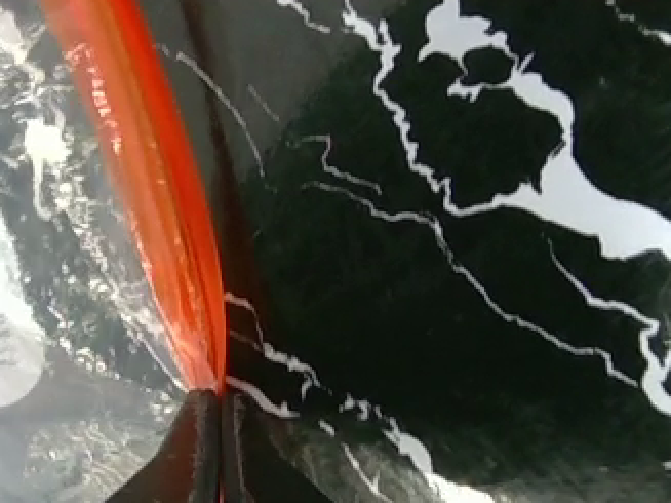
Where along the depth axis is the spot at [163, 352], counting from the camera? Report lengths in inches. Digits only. 6.2
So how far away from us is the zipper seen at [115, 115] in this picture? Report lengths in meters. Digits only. 0.147
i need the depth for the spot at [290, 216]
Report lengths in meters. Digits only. 0.141
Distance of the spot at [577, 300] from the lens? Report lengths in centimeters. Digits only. 13.0
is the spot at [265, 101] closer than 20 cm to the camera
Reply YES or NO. YES
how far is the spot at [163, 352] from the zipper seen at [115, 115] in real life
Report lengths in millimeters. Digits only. 47
